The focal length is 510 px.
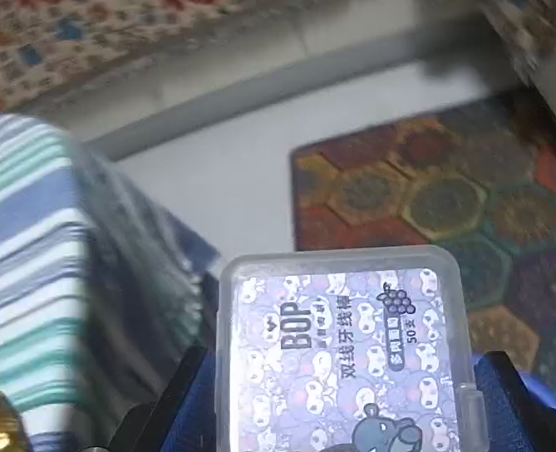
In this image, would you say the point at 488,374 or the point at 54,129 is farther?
the point at 54,129

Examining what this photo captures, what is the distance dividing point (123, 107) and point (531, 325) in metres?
0.897

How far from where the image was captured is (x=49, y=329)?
0.887ft

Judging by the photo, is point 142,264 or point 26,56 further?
point 26,56

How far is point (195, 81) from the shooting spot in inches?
40.31

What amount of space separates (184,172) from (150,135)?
139 millimetres

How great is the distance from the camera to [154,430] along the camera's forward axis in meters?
0.090

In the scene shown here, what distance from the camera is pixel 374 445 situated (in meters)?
0.099

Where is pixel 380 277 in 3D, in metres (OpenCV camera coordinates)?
(0.024, 0.012, 0.121)

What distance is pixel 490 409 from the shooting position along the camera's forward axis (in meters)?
0.101

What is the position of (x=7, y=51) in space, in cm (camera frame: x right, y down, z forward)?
(-55.0, -34.2, 88.5)

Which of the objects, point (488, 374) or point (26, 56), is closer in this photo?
point (488, 374)

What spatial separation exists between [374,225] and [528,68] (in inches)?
13.62

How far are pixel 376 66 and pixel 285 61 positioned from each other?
19.1cm

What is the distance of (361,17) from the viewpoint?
924mm

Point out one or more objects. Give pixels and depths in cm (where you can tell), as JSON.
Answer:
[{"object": "patterned mat", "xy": [474, 211], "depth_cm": 76.5}, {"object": "clear plastic floss-pick box", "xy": [350, 435]}]

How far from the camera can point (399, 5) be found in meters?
0.902

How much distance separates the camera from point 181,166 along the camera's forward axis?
3.594ft
